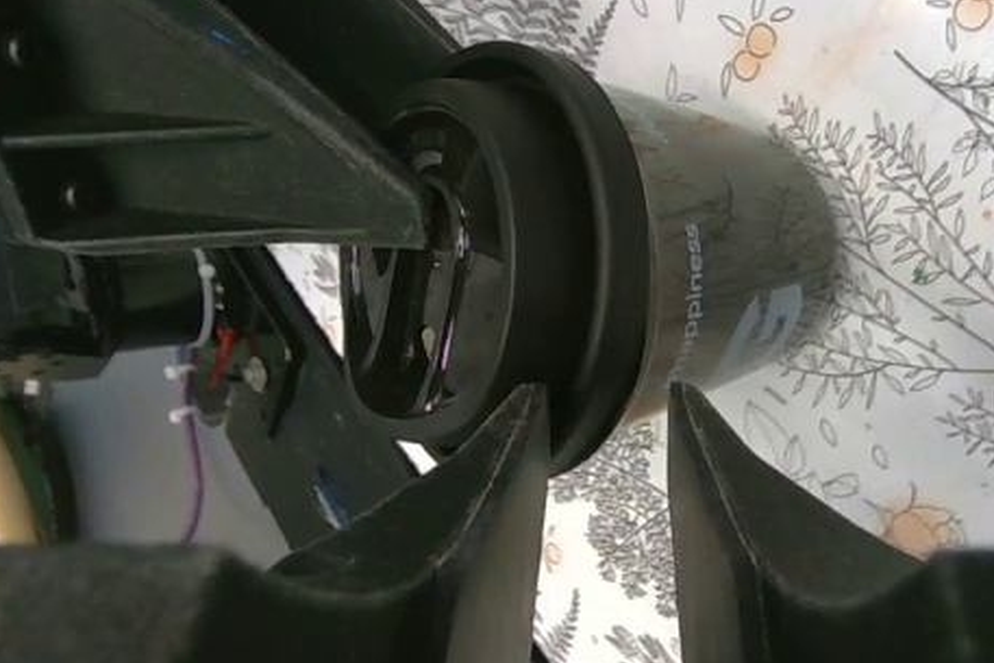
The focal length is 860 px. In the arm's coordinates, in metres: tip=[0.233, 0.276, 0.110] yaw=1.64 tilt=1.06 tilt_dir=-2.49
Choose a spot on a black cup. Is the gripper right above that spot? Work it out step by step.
Black cup: pixel (631, 244)
Spot straight below the gripper: (611, 405)
Error right in the picture: about 0.004 m
Error up in the picture: about 0.028 m
Picture right, in the arm's axes = (cos(yaw), sin(yaw)) = (cos(1.64), sin(1.64)) = (-0.069, 0.998)
Picture up, in the arm's axes = (-sin(yaw), cos(yaw)) = (-0.998, -0.069)
Move = error right * picture right + error up * picture up = 0.004 * (-0.069, 0.998) + 0.028 * (-0.998, -0.069) = (-0.028, 0.002) m
New position = tip + move = (0.233, 0.276) + (-0.028, 0.002) = (0.205, 0.278) m
Distance to move = sqrt((-0.028)^2 + 0.002^2) = 0.028 m
Lined up (within 0.02 m)? 0.028 >= 0.02, so no
